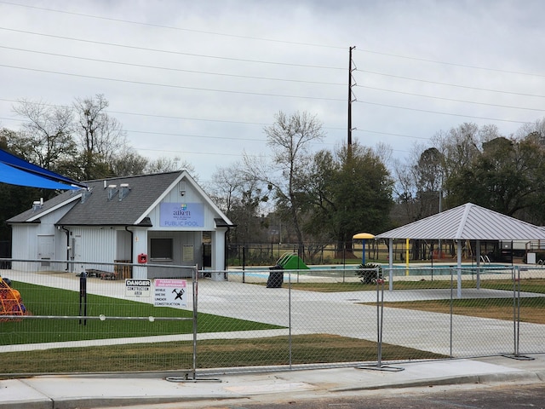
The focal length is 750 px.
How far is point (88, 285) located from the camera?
46.7ft

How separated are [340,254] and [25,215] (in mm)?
32290

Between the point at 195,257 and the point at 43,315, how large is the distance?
26.9 meters

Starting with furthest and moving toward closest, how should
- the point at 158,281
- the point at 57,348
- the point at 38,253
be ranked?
1. the point at 38,253
2. the point at 57,348
3. the point at 158,281

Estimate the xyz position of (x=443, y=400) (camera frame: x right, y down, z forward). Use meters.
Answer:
(2.56, 2.94, 11.16)

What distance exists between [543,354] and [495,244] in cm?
5347

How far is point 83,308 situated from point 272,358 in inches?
149

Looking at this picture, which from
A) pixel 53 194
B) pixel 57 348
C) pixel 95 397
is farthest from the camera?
pixel 53 194

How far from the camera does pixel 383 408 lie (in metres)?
10.5

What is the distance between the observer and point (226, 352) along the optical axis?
15289 mm

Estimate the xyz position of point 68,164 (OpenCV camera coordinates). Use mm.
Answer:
(-18172, -3604, 66438)

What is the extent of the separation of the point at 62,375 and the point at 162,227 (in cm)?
2526

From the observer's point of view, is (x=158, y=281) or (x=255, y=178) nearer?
(x=158, y=281)

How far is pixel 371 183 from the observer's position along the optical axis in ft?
229

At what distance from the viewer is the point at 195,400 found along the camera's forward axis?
1088 centimetres

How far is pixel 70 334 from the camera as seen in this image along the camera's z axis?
53.3 ft

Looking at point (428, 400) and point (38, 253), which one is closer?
point (428, 400)

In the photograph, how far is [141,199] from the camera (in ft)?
125

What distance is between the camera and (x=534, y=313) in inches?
954

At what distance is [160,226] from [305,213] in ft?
130

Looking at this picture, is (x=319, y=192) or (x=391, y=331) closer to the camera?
(x=391, y=331)

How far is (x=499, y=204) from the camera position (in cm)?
6856

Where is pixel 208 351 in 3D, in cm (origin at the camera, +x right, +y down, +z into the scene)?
(-132, 302, 1533)
